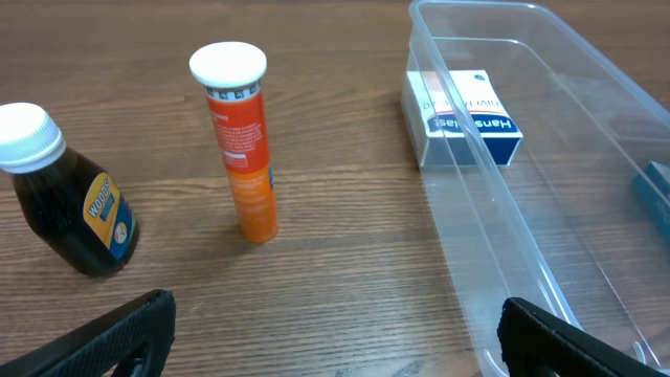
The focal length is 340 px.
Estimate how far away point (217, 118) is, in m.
0.164
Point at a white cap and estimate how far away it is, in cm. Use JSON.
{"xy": [31, 136], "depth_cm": 15.6}
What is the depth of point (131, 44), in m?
0.428
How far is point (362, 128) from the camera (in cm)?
34.2
